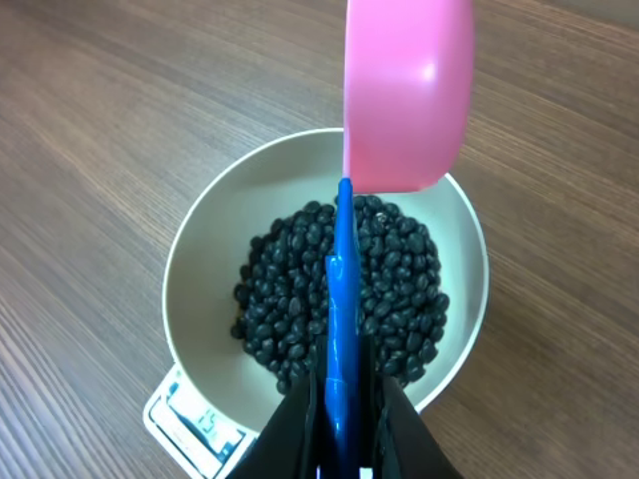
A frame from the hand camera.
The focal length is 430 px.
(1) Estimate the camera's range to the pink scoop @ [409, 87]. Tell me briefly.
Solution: The pink scoop @ [409, 87] appears at a camera distance of 4.1 inches.
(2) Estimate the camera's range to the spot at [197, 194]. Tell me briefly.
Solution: The spot at [197, 194] appears at a camera distance of 15.2 inches.
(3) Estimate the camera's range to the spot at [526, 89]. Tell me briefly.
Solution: The spot at [526, 89] appears at a camera distance of 13.5 inches.
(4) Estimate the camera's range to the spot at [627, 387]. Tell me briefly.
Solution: The spot at [627, 387] appears at a camera distance of 9.7 inches.
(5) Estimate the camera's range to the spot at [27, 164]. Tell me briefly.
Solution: The spot at [27, 164] appears at a camera distance of 18.0 inches.
